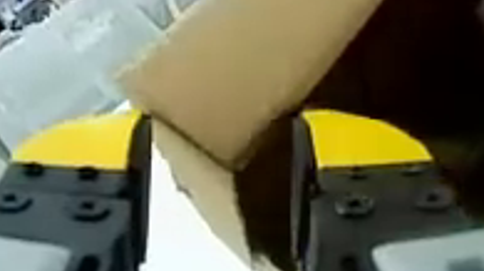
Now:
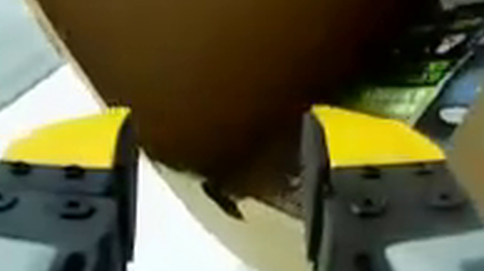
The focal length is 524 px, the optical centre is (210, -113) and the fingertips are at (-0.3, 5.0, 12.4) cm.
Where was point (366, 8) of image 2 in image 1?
[420, 49]
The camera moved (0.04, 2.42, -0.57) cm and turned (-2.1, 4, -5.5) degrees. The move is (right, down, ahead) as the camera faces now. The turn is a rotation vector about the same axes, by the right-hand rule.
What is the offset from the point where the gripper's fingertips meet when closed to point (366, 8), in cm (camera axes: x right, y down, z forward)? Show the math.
In image 1: (420, 49)
Lens distortion: too large to triangulate
Depth by eye ≈ 31.4 cm
Right of the camera ≈ 9.8 cm
Down from the camera ≈ 7.6 cm
From the fingertips = (right, down, depth) - fingertips = (9.8, 7.6, 31.4) - (-0.3, 5.0, 12.4) = (10.1, 2.6, 19.0) cm
Between the fingers? no
